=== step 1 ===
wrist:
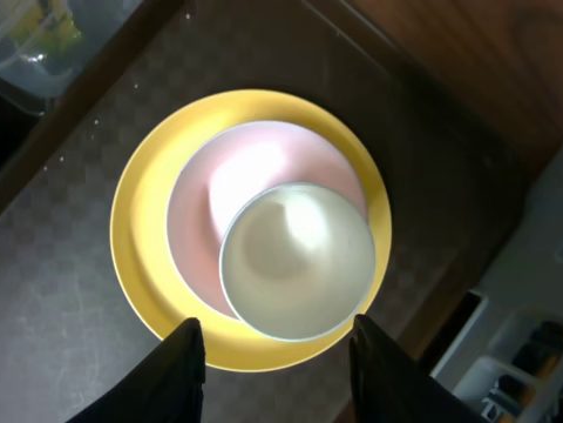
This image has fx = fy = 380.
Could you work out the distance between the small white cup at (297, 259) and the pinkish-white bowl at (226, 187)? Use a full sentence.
The distance of the small white cup at (297, 259) from the pinkish-white bowl at (226, 187) is about 68 millimeters.
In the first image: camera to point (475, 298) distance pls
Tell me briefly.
Point (475, 298) appears at a camera distance of 272 millimeters.
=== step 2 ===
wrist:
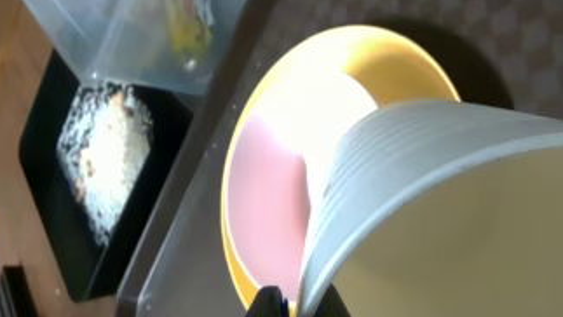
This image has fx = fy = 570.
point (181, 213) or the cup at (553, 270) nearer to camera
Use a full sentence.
In the comparison between point (181, 213) and the cup at (553, 270), the closer to the camera is the cup at (553, 270).
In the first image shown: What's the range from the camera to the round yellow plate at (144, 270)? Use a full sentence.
Relative to the camera, the round yellow plate at (144, 270) sits at a depth of 258 millimeters.
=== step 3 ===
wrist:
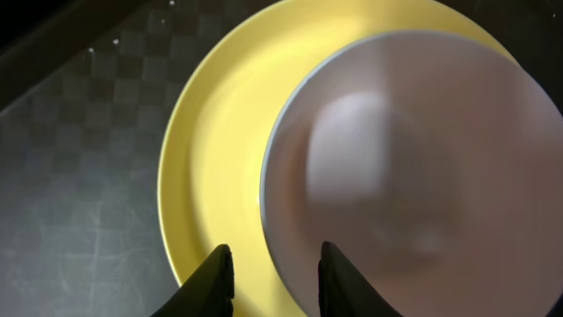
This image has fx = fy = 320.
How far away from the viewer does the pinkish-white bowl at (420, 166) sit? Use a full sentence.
The distance from the camera to the pinkish-white bowl at (420, 166) is 130 millimeters.
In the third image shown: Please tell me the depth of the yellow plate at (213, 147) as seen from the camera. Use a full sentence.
The picture puts the yellow plate at (213, 147) at a depth of 151 millimeters.
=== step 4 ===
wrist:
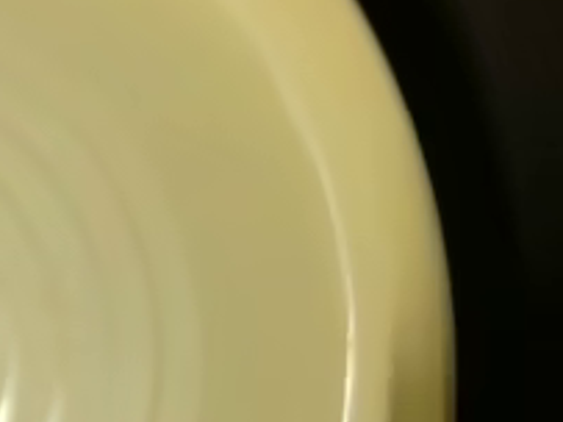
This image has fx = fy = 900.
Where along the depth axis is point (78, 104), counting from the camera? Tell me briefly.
Measured from the camera, point (78, 104) is 134 millimeters away.
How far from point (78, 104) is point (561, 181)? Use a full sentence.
Taking depth into account, point (561, 181) and point (78, 104) are 70 millimeters apart.
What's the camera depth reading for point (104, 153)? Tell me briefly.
The camera's distance to point (104, 153) comes out to 133 millimeters.
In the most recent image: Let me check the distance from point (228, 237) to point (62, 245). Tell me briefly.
From point (228, 237) to point (62, 245) it is 24 millimeters.
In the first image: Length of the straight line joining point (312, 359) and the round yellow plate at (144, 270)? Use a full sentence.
The direct distance between point (312, 359) and the round yellow plate at (144, 270) works out to 136 millimeters.
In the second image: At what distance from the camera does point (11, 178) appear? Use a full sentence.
The estimated depth of point (11, 178) from the camera is 793 millimeters.
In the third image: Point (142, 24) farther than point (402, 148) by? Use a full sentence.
The distance from the camera to point (142, 24) exceeds that to point (402, 148) by 26 millimeters.
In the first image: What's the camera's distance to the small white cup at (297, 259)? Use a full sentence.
Looking through the camera, the small white cup at (297, 259) is about 256 millimeters away.
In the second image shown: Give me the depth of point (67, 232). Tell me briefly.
The distance between the lens and point (67, 232) is 574 millimeters.
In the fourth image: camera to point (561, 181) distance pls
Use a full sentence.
Relative to the camera, point (561, 181) sits at a depth of 129 millimeters.
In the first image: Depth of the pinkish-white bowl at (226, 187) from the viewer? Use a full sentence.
From the lens, the pinkish-white bowl at (226, 187) is about 259 millimeters away.
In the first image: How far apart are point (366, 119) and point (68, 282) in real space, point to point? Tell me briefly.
The straight-line distance between point (366, 119) and point (68, 282) is 240 millimeters.
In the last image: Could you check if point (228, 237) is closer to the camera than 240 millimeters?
Yes
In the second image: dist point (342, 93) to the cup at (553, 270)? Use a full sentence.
The vector from point (342, 93) to the cup at (553, 270) has a length of 192 millimeters.
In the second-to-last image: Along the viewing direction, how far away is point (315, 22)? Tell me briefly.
The distance between the lens and point (315, 22) is 149 millimeters.
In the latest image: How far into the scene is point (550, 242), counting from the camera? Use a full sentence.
From where the picture was taken, point (550, 242) is about 129 millimeters away.
